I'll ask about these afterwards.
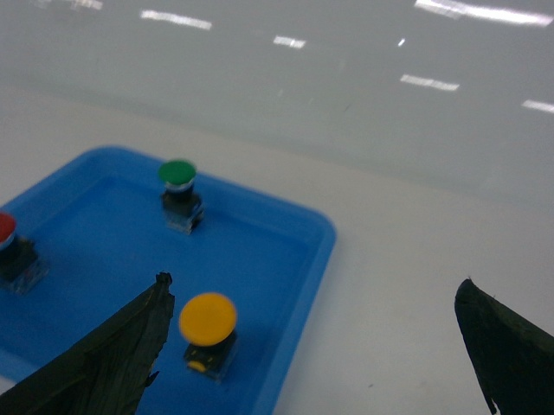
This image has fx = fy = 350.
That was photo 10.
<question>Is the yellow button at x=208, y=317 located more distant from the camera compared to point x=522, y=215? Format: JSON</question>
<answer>{"estimate": false}</answer>
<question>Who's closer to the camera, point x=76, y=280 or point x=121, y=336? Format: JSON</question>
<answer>{"estimate": "point x=121, y=336"}</answer>
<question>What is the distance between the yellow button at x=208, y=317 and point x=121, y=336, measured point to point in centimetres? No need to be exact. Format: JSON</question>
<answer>{"estimate_cm": 17}</answer>
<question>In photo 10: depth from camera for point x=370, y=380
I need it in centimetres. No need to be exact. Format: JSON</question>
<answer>{"estimate_cm": 29}</answer>
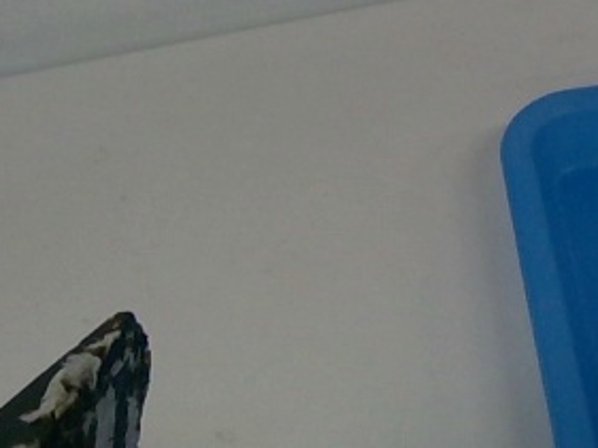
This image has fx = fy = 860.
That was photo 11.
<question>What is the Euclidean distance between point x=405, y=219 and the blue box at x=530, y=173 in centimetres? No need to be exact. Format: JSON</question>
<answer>{"estimate_cm": 6}</answer>
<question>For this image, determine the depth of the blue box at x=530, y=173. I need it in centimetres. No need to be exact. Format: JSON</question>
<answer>{"estimate_cm": 34}</answer>
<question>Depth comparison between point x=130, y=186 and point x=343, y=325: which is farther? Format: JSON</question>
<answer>{"estimate": "point x=130, y=186"}</answer>
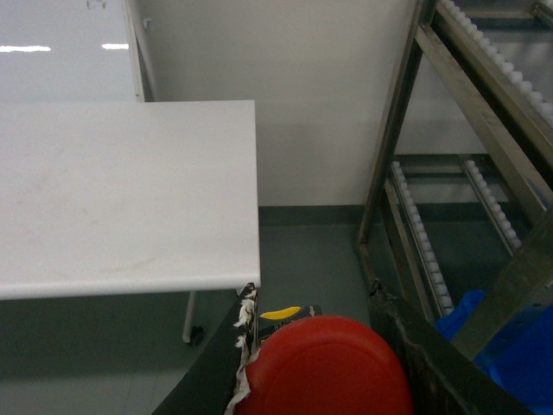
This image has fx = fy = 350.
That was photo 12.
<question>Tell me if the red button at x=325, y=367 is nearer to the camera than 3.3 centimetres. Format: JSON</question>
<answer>{"estimate": false}</answer>
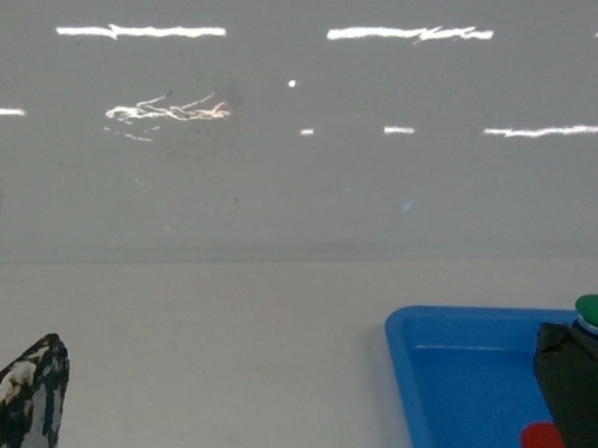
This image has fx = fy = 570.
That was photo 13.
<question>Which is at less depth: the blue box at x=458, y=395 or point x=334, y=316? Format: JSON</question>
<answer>{"estimate": "blue box at x=458, y=395"}</answer>
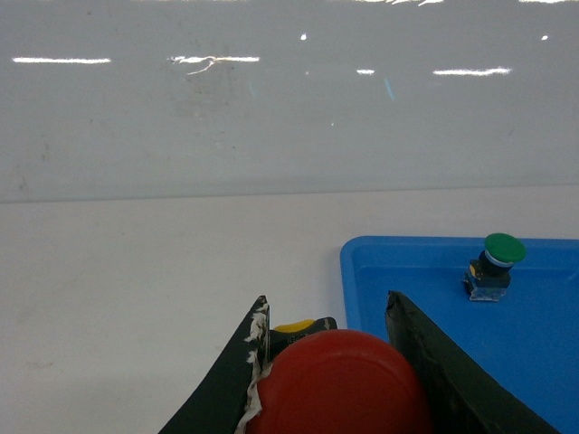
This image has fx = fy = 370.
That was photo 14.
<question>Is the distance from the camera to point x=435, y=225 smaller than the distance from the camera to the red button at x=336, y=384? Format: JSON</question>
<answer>{"estimate": false}</answer>
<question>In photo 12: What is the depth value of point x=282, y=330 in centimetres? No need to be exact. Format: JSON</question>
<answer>{"estimate_cm": 7}</answer>
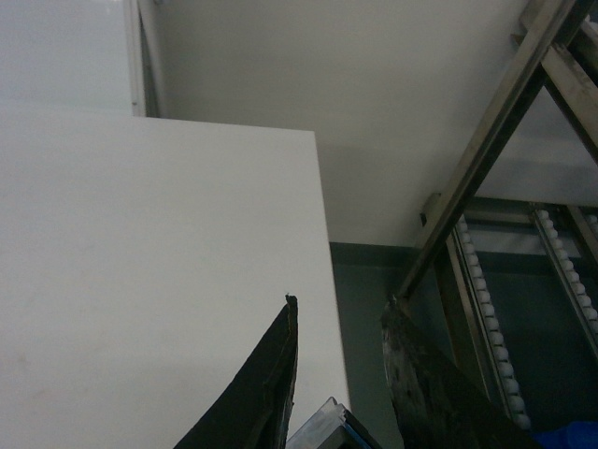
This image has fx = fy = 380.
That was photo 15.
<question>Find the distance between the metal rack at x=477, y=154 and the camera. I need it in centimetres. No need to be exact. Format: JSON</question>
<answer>{"estimate_cm": 78}</answer>
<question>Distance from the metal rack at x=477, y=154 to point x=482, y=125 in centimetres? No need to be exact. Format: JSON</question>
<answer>{"estimate_cm": 6}</answer>
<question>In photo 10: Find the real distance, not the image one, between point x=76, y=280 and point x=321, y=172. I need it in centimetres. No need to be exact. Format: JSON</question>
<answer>{"estimate_cm": 34}</answer>
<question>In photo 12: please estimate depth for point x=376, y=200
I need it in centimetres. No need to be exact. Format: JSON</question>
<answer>{"estimate_cm": 116}</answer>
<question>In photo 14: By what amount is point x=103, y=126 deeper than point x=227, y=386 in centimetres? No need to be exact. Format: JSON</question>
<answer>{"estimate_cm": 42}</answer>
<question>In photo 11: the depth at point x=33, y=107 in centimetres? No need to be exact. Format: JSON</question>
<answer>{"estimate_cm": 49}</answer>
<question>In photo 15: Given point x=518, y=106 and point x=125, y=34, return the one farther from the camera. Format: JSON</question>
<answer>{"estimate": "point x=518, y=106"}</answer>
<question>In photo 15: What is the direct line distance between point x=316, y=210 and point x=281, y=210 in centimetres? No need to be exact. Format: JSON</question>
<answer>{"estimate_cm": 4}</answer>
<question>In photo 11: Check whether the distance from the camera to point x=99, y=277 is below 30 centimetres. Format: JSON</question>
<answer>{"estimate": false}</answer>
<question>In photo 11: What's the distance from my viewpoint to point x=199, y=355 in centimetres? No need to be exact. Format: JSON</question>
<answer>{"estimate_cm": 37}</answer>
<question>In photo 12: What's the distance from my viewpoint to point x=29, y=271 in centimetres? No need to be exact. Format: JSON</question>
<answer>{"estimate_cm": 43}</answer>
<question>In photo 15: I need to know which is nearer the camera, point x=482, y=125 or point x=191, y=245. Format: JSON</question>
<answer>{"estimate": "point x=191, y=245"}</answer>
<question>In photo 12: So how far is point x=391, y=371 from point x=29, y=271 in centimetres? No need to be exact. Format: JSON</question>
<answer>{"estimate_cm": 49}</answer>
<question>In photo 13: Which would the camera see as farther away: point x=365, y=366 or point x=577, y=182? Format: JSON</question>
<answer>{"estimate": "point x=577, y=182"}</answer>
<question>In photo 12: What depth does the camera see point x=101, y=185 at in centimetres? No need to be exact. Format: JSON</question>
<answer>{"estimate_cm": 55}</answer>
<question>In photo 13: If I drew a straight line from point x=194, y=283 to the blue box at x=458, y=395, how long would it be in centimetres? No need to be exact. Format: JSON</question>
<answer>{"estimate_cm": 27}</answer>
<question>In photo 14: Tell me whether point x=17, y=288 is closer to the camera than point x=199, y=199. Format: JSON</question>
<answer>{"estimate": true}</answer>
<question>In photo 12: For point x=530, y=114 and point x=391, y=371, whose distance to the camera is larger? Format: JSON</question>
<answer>{"estimate": "point x=530, y=114"}</answer>
